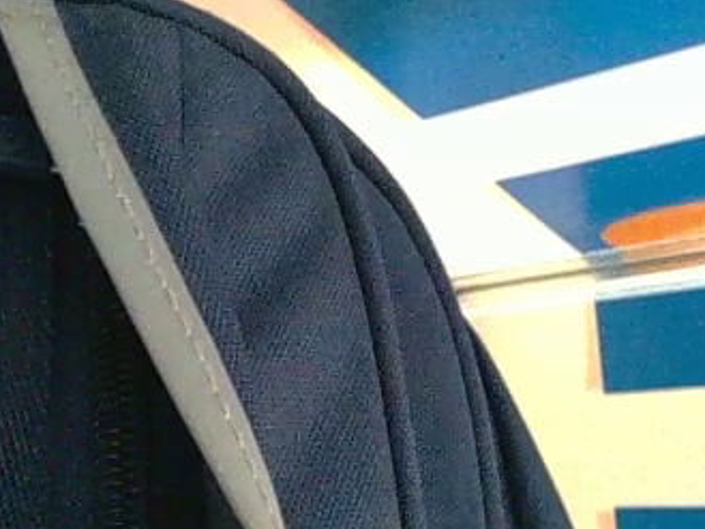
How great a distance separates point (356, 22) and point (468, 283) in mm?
530

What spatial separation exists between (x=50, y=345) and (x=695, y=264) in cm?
81.6

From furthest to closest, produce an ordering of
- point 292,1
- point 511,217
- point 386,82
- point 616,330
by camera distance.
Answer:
point 616,330, point 511,217, point 386,82, point 292,1

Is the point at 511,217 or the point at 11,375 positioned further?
the point at 511,217

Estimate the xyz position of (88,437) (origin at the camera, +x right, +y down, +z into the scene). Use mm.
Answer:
(-37, 24, 113)

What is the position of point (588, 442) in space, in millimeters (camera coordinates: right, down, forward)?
(236, 180, 870)

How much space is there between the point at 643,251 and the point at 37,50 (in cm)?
80.3

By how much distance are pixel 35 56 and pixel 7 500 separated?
64mm

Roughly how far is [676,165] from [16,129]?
0.60 metres

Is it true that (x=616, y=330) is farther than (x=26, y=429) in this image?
Yes

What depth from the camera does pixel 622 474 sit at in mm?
847

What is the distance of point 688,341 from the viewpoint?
2.784ft

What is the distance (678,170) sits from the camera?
663mm

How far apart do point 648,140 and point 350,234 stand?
1.661 ft

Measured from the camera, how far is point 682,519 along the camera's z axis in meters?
0.81

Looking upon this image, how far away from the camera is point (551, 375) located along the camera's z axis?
0.90 meters

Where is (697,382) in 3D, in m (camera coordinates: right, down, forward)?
(0.328, 0.113, 0.835)

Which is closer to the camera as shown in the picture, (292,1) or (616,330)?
(292,1)

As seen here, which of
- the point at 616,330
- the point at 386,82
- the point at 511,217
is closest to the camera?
the point at 386,82

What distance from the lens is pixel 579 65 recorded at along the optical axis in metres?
0.50

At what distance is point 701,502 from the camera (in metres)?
0.81

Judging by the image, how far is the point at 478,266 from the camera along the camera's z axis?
90.4 centimetres

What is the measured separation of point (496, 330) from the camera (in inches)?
37.15
